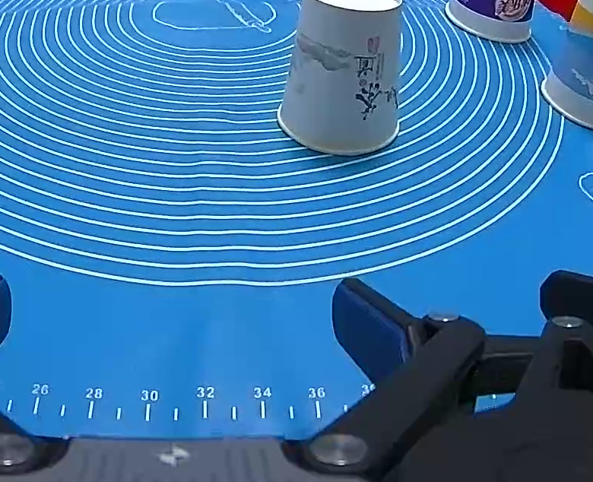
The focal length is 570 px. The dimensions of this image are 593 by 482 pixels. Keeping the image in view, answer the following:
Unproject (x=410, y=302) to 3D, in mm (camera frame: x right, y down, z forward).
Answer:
(46, 25, 224)

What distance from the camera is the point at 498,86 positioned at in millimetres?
360

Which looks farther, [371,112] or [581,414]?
[371,112]

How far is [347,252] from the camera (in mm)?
241

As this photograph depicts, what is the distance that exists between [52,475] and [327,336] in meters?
0.158

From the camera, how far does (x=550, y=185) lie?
0.944 ft

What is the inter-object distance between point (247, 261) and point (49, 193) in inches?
3.90

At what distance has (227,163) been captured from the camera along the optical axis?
0.900ft

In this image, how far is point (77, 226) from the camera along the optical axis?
0.232 meters

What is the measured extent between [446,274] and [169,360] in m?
0.118

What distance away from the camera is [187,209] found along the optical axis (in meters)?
0.248

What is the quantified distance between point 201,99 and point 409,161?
0.123 metres

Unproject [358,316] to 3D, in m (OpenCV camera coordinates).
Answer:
(0.015, 0.018, 0.136)

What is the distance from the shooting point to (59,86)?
1.025ft

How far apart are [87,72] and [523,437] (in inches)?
13.02

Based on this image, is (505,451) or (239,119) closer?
(505,451)

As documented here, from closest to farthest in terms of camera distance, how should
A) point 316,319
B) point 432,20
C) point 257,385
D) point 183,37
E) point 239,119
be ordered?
point 257,385 < point 316,319 < point 239,119 < point 183,37 < point 432,20

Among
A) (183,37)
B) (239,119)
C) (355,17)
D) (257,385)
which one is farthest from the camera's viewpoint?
(183,37)

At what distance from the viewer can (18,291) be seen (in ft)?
0.667

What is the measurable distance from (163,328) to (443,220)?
0.136m

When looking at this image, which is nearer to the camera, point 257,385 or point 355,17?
point 257,385

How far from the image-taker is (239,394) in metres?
0.187

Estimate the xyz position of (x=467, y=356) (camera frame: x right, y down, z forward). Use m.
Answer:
(0.029, 0.020, 0.091)
